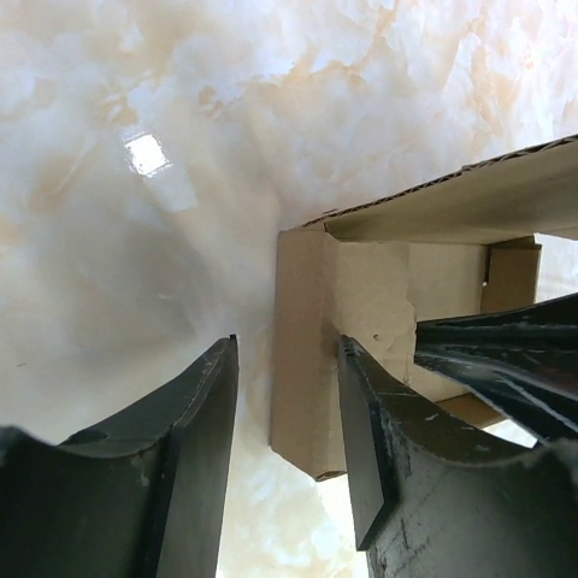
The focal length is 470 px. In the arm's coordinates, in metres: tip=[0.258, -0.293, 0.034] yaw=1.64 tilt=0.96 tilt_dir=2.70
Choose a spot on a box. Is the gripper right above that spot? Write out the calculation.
Box: at (358, 271)
Where the gripper would land: (250, 339)
Gap right in the picture ≈ 0.021 m
Gap up in the picture ≈ 0.025 m
Picture right, in the arm's axes = (cos(yaw), sin(yaw)) = (cos(1.64), sin(1.64)) = (-0.069, 0.998)
Picture up, in the arm's axes = (-sin(yaw), cos(yaw)) = (-0.998, -0.069)
Move = gap right * picture right + gap up * picture up = 0.021 * (-0.069, 0.998) + 0.025 * (-0.998, -0.069) = (-0.026, 0.019) m
Goal = tip + move = (0.258, -0.293) + (-0.026, 0.019) = (0.232, -0.274) m
Distance to move = sqrt((-0.026)^2 + 0.019^2) = 0.032 m
Lined up (within 0.02 m)? 0.032 >= 0.02, so no
